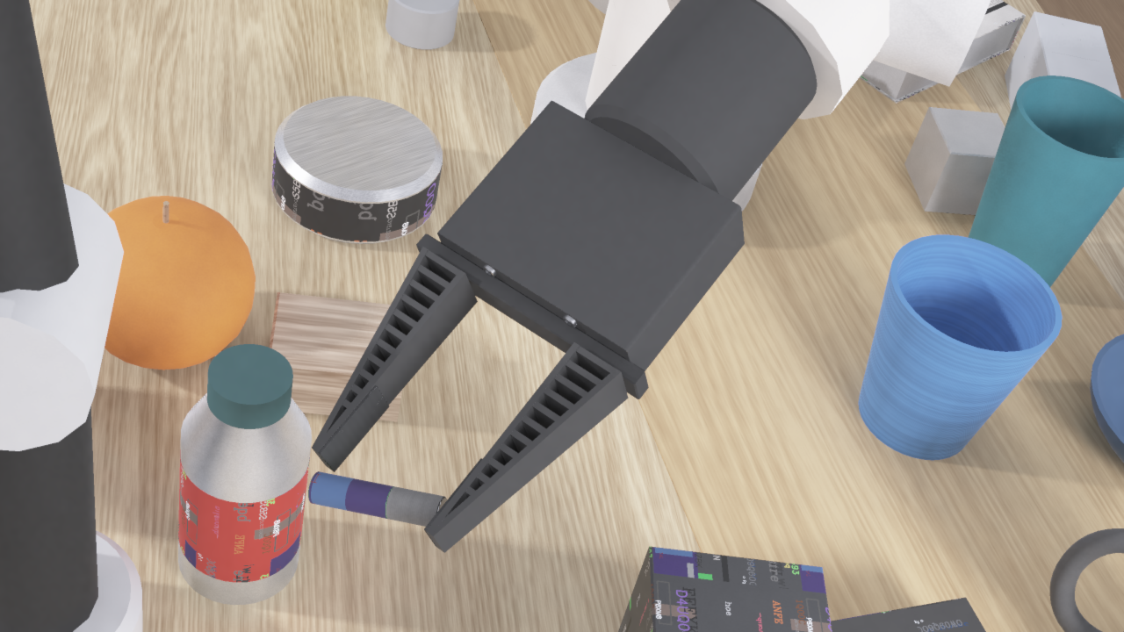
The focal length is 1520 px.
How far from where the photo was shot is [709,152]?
0.503 metres

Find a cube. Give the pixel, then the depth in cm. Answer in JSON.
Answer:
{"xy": [954, 159], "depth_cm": 84.7}

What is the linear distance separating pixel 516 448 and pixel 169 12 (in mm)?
495

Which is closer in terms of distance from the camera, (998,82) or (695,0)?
(695,0)

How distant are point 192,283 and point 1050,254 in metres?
0.446

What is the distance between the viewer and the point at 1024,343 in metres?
0.712

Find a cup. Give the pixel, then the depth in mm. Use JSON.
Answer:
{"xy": [1051, 176], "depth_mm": 768}

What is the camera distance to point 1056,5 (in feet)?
9.532

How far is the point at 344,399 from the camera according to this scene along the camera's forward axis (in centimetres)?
49.4

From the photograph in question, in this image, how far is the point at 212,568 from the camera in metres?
0.585

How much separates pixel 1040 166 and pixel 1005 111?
0.213 meters

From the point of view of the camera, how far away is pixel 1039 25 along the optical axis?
954mm

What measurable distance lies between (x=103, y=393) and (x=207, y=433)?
0.454ft

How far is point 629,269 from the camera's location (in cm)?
49.5

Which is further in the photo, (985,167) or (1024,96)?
(985,167)

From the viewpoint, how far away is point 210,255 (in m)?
0.645

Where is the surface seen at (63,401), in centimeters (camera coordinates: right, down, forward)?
(-14.3, 2.4, 43.5)

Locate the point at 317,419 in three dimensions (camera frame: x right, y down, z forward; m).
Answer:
(-0.109, 0.046, 0.677)

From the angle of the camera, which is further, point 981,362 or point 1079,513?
point 1079,513
